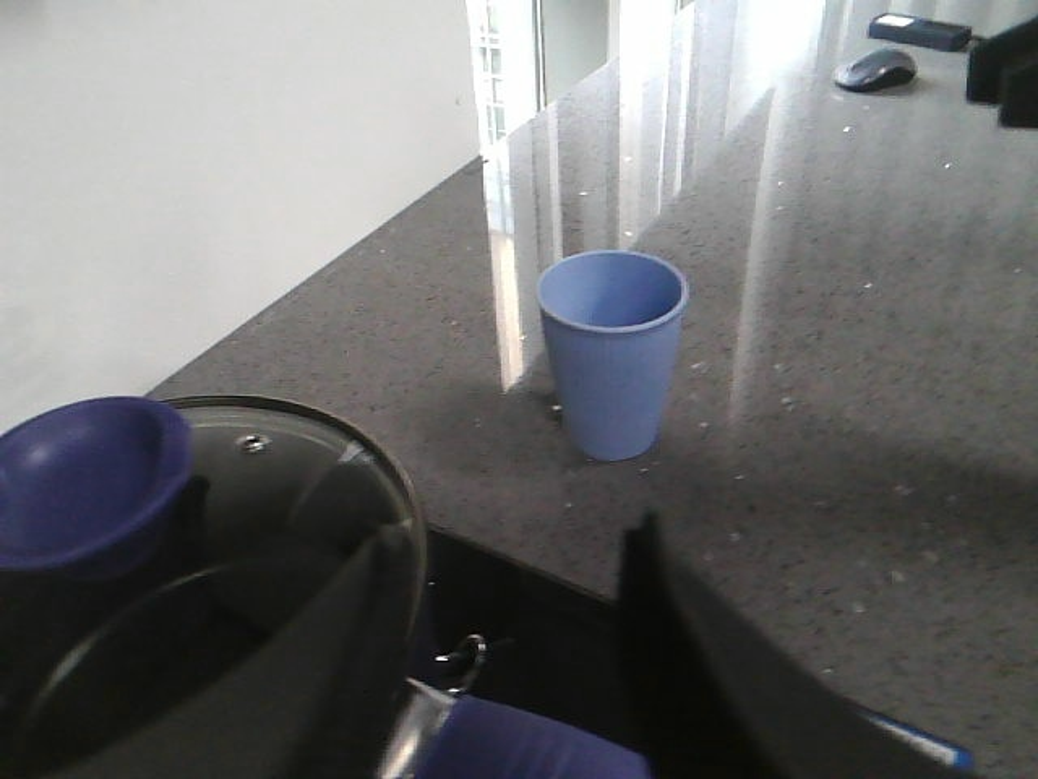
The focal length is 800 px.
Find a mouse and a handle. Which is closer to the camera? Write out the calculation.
Mouse: at (875, 67), depth ~ 99.0 cm
Handle: at (527, 752), depth ~ 19.6 cm
Compare the depths: 19.6 < 99.0
Closer: handle
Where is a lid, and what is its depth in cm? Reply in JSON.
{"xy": [294, 520], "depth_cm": 26.3}
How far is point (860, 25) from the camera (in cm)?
120.1
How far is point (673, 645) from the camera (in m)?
0.104
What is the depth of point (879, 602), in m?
0.398
